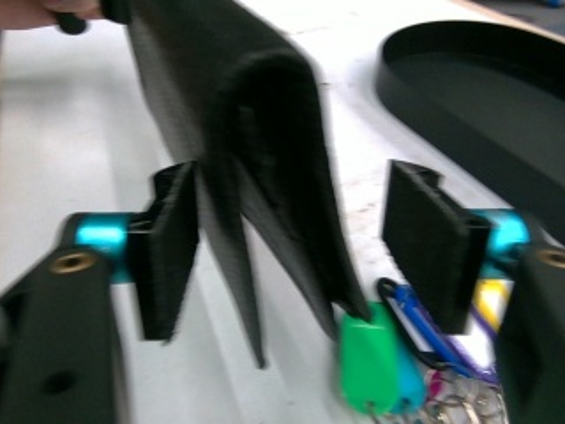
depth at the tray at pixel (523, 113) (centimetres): 30.1
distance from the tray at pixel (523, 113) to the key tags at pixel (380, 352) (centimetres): 24.7
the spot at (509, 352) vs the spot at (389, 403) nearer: spot at (509, 352)
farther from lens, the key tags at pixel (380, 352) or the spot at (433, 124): spot at (433, 124)
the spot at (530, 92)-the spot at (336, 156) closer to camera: spot at (336, 156)
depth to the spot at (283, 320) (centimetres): 17.5
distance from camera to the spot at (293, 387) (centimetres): 15.5
